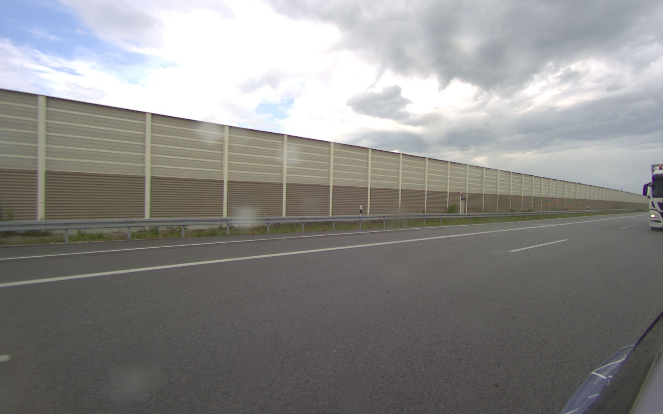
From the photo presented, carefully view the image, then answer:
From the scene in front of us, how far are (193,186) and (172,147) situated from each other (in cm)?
214

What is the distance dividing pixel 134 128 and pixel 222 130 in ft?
14.6

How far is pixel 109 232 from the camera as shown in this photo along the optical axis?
15.6 meters

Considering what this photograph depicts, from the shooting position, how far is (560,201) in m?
58.1

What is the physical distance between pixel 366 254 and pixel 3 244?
1207 cm

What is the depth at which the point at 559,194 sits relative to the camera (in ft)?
192

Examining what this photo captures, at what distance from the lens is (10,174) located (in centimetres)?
1357

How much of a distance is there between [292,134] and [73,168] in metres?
11.8

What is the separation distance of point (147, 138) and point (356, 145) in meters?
14.6

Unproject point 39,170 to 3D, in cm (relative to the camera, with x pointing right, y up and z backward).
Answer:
(-1190, 131, -1420)

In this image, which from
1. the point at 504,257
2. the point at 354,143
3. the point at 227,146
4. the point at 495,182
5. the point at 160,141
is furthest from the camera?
the point at 495,182

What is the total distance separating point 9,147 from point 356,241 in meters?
14.2

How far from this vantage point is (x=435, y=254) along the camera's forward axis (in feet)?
32.5

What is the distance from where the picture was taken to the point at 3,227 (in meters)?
11.5

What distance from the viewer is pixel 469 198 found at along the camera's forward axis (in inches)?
1485

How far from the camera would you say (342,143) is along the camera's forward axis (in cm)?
2528

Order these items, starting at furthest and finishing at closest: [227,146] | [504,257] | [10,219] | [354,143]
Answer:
[354,143] → [227,146] → [10,219] → [504,257]

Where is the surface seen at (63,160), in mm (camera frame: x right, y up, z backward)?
(-11382, 1760, -14804)

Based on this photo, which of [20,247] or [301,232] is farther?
[301,232]

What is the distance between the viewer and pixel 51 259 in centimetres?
855

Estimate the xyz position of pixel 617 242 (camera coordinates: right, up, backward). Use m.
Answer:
(11.01, -1.44, -12.99)

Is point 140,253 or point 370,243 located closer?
point 140,253

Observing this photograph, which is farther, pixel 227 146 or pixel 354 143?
pixel 354 143
